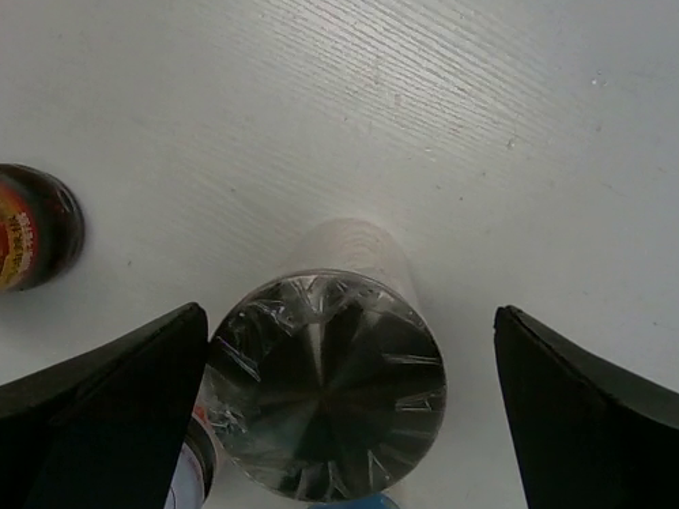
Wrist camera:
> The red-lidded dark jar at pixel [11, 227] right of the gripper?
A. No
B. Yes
A
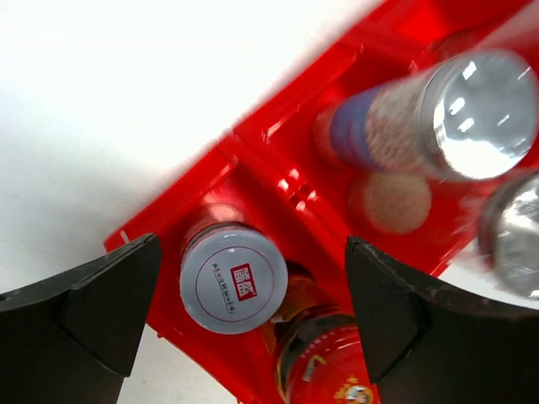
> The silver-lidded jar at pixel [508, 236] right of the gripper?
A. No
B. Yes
B
